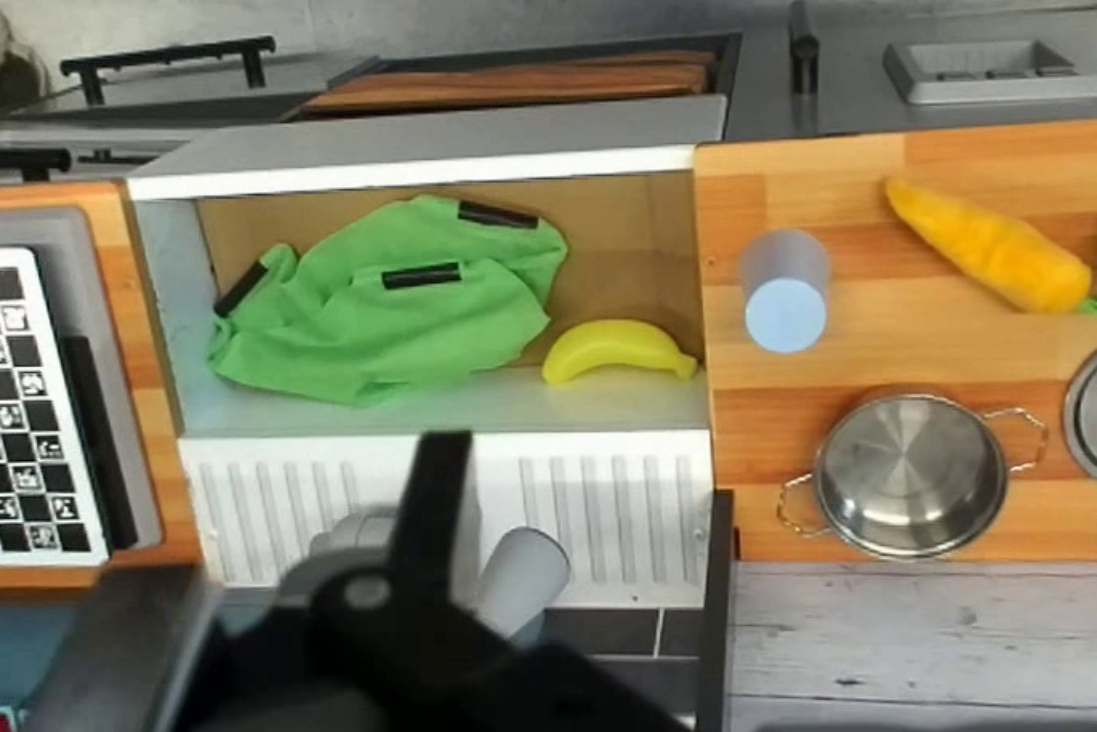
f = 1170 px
If this photo were mirrored left to right, would the yellow carrot end up on the right half?
=> no
Nudging the yellow carrot so it sits nearer the image's vertical centre line means moving it which way, left or right?
=> left
In the picture, is moving to the steel pot @ (912, 474) from the centre a move away from or towards the right edge?
=> towards
